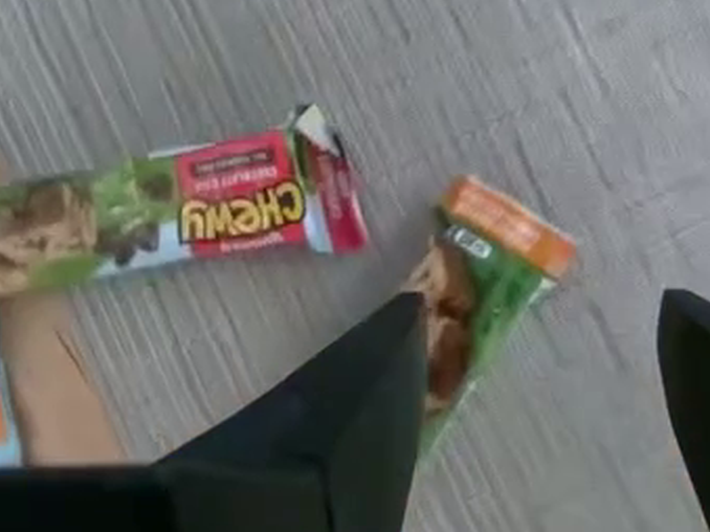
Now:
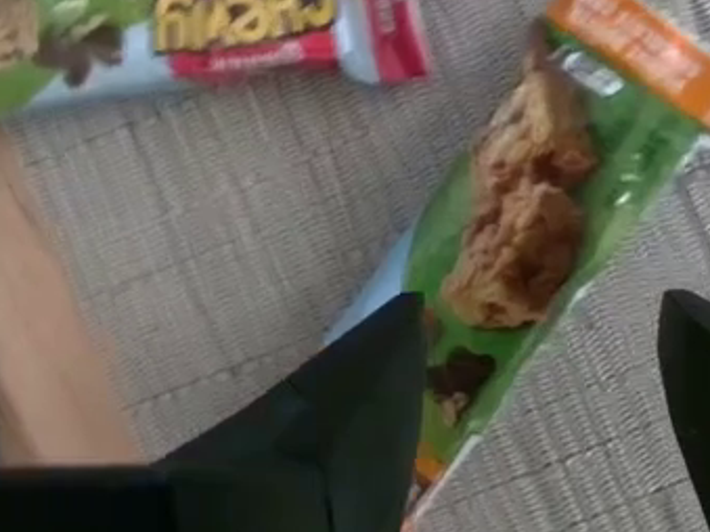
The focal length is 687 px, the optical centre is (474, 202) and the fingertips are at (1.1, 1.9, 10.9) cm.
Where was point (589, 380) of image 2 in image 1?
[481, 445]
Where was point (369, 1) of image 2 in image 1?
[325, 198]
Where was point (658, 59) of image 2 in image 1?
[514, 231]
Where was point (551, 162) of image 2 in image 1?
[449, 304]
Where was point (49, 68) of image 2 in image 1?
[104, 254]
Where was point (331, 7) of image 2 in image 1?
[302, 207]
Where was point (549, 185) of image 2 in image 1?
[449, 318]
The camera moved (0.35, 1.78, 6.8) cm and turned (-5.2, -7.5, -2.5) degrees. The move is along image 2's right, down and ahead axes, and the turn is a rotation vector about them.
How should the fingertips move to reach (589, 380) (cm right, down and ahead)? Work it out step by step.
In image 1: (481, 445)
Lens distortion: small
With the camera's turn undone = (481, 445) rotated by (5.2, 7.5, 2.5) degrees = (561, 381)
Shift in x = 561 - 589 = -28 px
Pixels from centre = 561 - 474 = 87 px
Depth = (focal length * move right - pixels from centre * move ahead) / shift = (687 * 0.35 - 87 * 6.8) / (-28) = (240.45 - 591.6) / (-28) = -351.15 / (-28) = 12.5 cm
Right of the camera = (x - centre x) * depth / focal length = (589 - 474) * 12.5 / 687 = 2.1 cm
Down from the camera = (y - centre y) * depth / focal length = (380 - 202) * 12.5 / 687 = 3.2 cm
From the fingertips = (right, down, depth) - fingertips = (2.1, 3.2, 12.5) - (1.1, 1.9, 10.9) = (1.0, 1.3, 1.6) cm
Would closing now pinch that exact spot? no
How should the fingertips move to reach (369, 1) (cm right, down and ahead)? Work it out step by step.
In image 1: (325, 198)
Lens distortion: small
With the camera's turn undone = (325, 198) rotated by (5.2, 7.5, 2.5) degrees = (418, 132)
Shift in y = 132 - 1 = 131 px
Pixels from centre = 132 - 202 = -70 px
Depth = (focal length * move down - pixels from centre * move ahead) / shift = (687 * 1.78 - (-70) * 6.8) / 131 = (1222.86 - (-476)) / 131 = 1698.86 / 131 = 13.0 cm
Right of the camera = (x - centre x) * depth / focal length = (369 - 474) * 13.0 / 687 = -2.0 cm
Down from the camera = (y - centre y) * depth / focal length = (1 - 202) * 13.0 / 687 = -3.8 cm
From the fingertips = (right, down, depth) - fingertips = (-2.0, -3.8, 13.0) - (1.1, 1.9, 10.9) = (-3.1, -5.7, 2.1) cm
Would closing now pinch that exact spot? no
